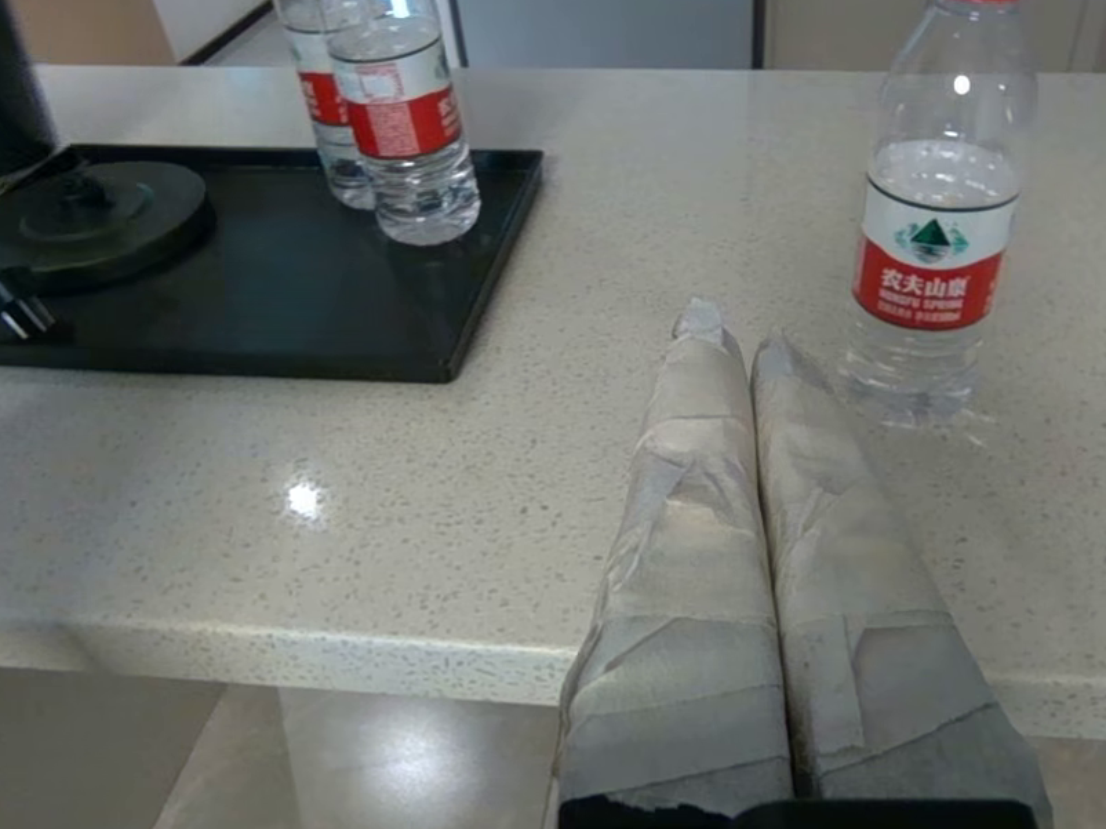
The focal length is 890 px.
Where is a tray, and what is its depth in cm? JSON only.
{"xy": [308, 301], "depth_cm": 48.0}
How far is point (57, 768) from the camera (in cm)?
100.1
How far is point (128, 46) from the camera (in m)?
2.461
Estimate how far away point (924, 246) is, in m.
0.339
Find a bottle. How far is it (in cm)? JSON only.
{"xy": [957, 90], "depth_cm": 30.8}
